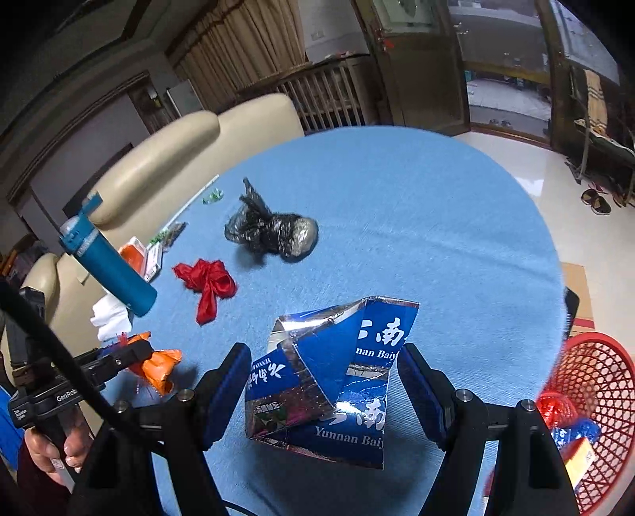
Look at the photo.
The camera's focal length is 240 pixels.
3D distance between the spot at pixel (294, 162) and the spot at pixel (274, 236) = 330 millimetres
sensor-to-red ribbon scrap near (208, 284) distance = 299 millimetres
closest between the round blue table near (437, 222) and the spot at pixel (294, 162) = the round blue table near (437, 222)
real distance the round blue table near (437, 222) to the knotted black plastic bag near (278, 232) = 197 millimetres
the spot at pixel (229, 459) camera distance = 172 millimetres
